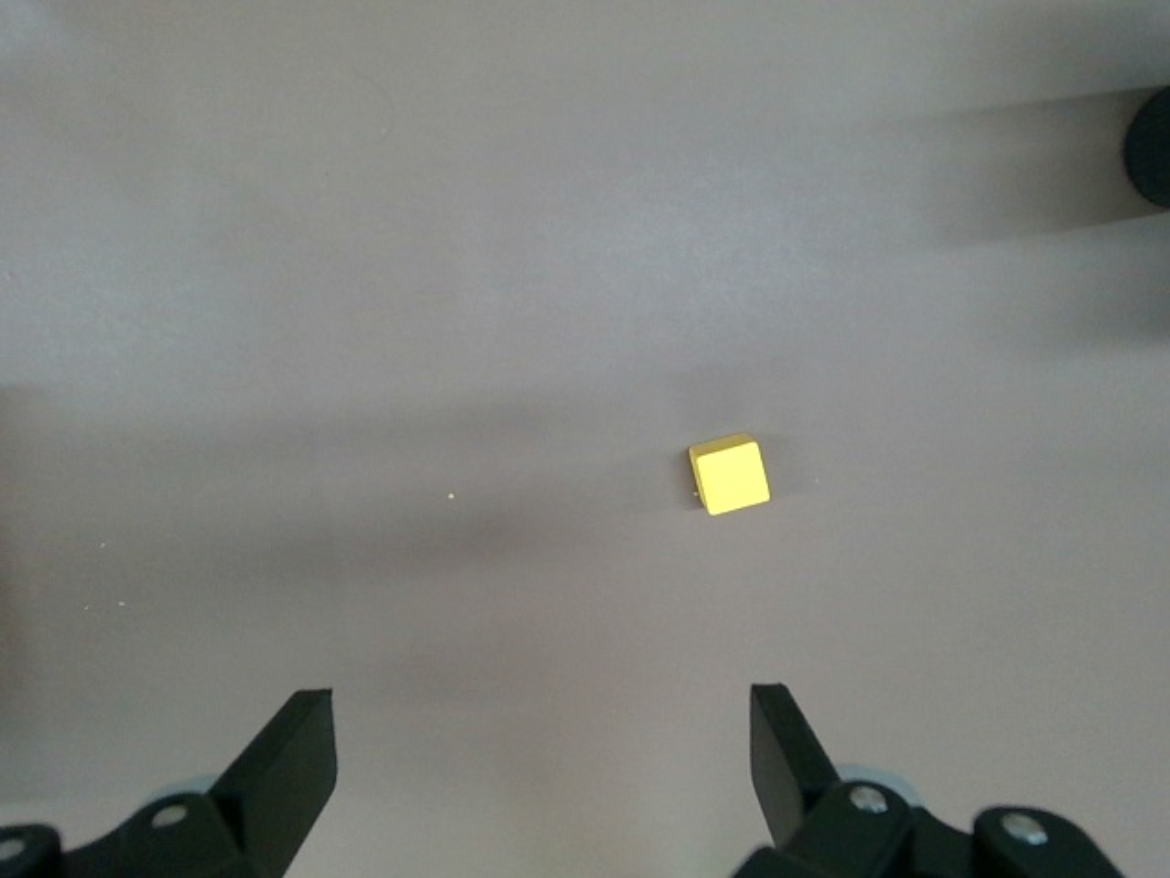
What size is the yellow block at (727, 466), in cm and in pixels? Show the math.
Actual span ≈ 5.5 cm
Opposite edges: (721, 440), (738, 507)
Apparent span = √((738 - 721)² + (507 - 440)²) = 69 px
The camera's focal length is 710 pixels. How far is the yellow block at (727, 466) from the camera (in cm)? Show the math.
Distance from the camera = focal length · actual span / apparent span = 710 · 5.5 / 69 = 56.6 cm
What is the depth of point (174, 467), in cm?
60.6
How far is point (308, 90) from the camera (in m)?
0.555
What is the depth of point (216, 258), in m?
0.577
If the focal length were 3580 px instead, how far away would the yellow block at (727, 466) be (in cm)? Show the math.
Distance from the camera = focal length · actual span / apparent span = 3580 · 5.5 / 69 = 285.4 cm
